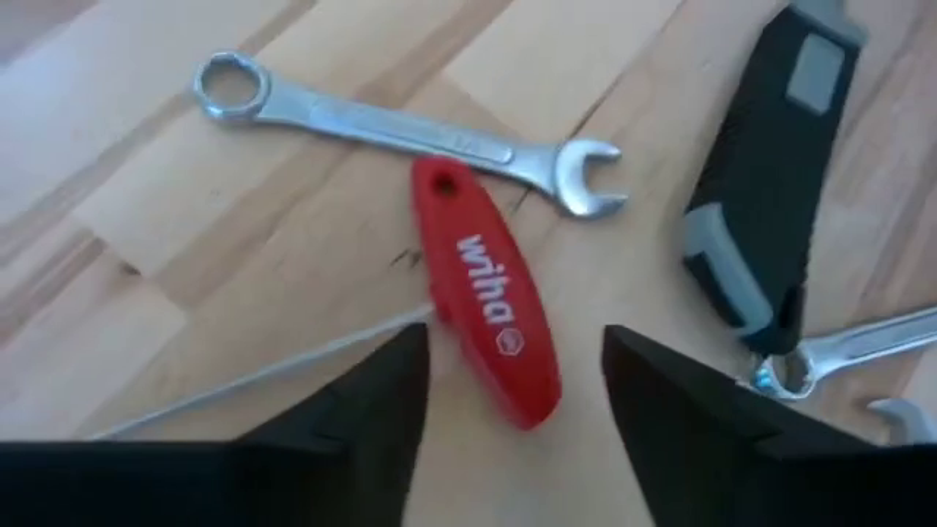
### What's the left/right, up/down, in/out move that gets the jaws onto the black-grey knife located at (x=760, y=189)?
right: 6.9 cm / up: 3.0 cm / forward: 3.5 cm

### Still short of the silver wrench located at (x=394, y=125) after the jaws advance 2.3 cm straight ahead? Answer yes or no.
yes

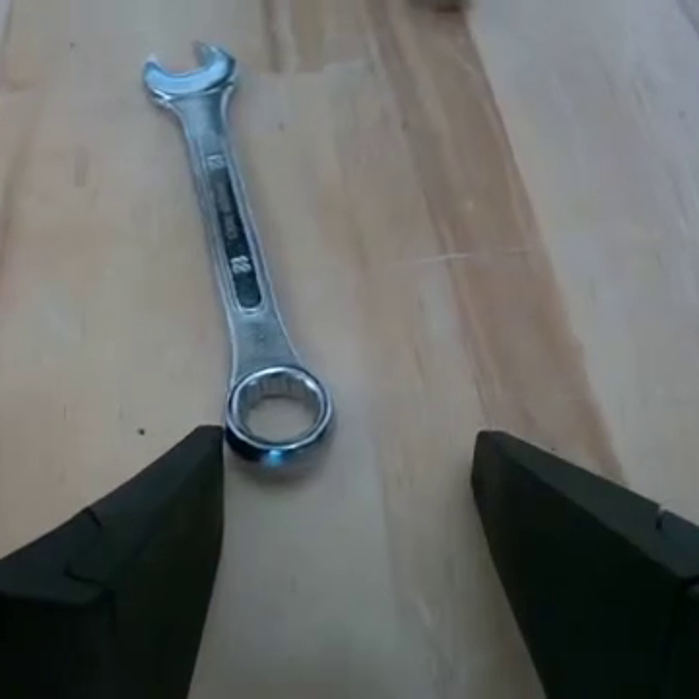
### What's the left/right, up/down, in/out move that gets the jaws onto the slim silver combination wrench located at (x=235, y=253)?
left: 2.3 cm / up: 2.9 cm / forward: 3.4 cm

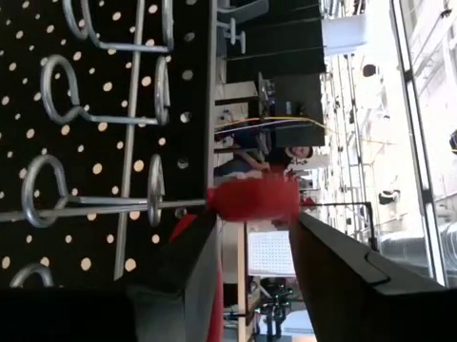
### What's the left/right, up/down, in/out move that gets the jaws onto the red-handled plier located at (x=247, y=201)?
left: 0.4 cm / up: 1.2 cm / back: 0.6 cm

